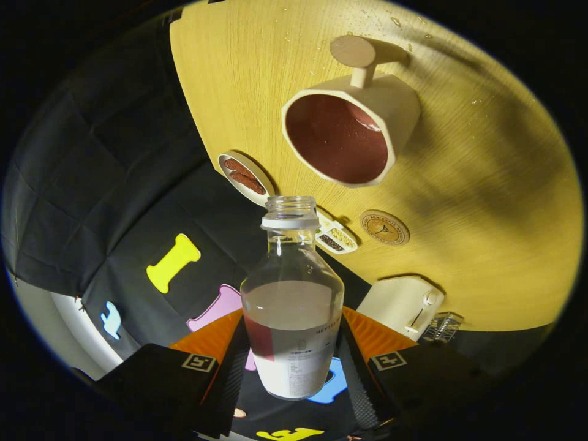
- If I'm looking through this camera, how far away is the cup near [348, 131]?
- 15.6cm.
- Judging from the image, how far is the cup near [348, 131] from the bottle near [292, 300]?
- 15.7cm.
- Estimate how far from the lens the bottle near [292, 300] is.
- 9.3cm.
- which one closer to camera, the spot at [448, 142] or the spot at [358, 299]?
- The spot at [448, 142].
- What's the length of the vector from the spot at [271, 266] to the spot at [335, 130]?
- 13.3cm.
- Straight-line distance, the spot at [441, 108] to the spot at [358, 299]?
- 66.7cm.
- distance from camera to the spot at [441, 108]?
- 11.1cm.
